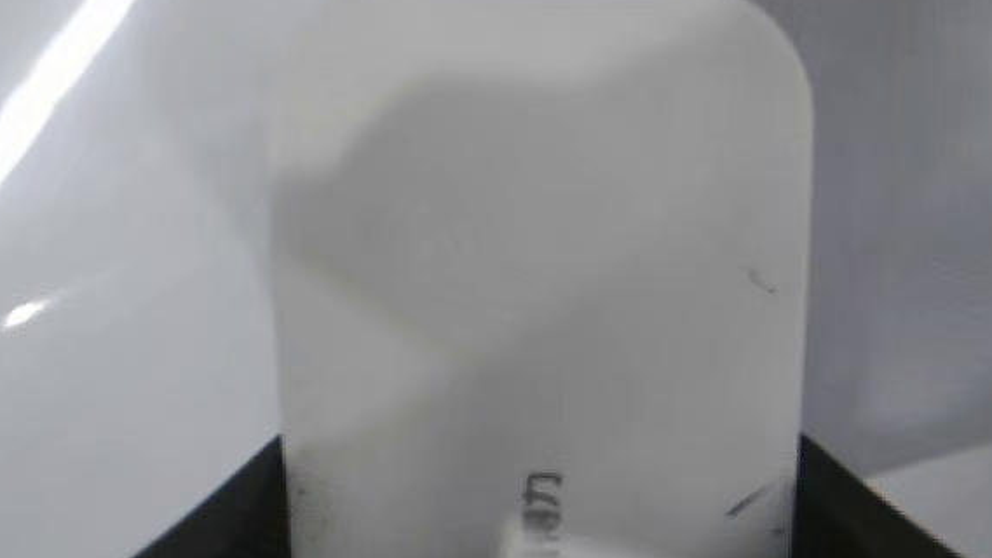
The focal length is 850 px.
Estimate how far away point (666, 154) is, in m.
0.092
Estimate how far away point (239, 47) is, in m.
0.137
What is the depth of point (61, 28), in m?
0.138
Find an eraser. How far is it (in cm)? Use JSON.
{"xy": [543, 269], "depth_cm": 9.5}
